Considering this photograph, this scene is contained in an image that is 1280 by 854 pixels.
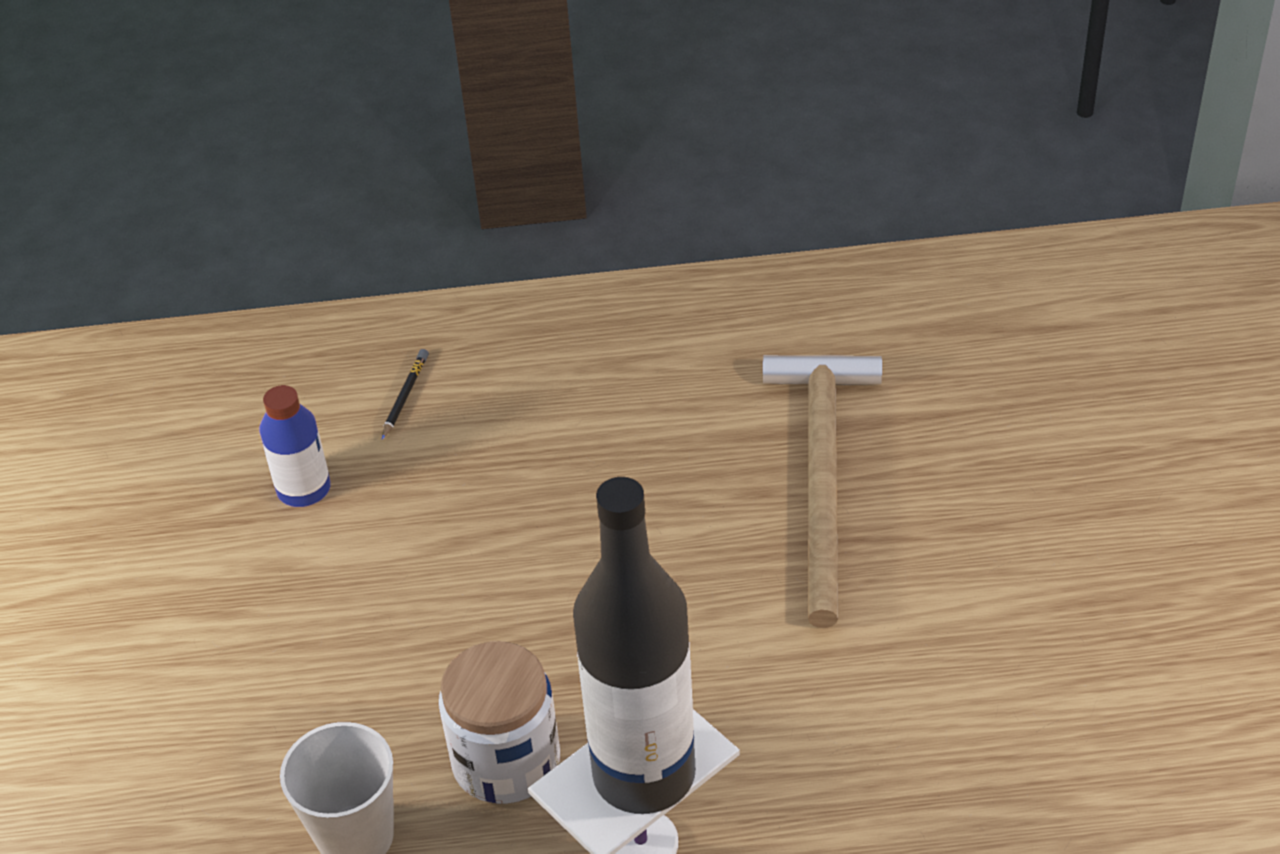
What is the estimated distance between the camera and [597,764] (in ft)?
4.57

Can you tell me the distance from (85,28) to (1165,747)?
2.78 meters

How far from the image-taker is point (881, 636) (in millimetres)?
1638

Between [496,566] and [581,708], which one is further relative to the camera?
[496,566]

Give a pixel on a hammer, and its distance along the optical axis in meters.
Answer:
[822,462], 1.743 meters

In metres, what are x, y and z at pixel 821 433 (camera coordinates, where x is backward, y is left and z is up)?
(-1.768, -0.163, -0.006)

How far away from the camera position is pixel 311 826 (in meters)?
1.46

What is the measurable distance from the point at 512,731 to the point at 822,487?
0.40 meters

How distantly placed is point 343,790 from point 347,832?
7.9cm

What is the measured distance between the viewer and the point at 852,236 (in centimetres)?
317.4

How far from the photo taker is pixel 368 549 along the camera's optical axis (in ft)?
5.68

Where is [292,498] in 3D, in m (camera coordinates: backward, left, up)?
(-1.764, 0.312, -0.064)

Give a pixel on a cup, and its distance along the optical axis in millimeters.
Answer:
(342, 784), 1527 millimeters

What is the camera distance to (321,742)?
149.4 centimetres

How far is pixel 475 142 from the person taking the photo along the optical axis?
3.10 metres

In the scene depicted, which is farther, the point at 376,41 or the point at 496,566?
the point at 376,41

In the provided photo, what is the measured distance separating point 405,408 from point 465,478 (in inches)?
4.39

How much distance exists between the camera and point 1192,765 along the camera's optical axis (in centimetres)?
153.5

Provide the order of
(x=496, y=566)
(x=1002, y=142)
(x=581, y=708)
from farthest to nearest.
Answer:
(x=1002, y=142) → (x=496, y=566) → (x=581, y=708)
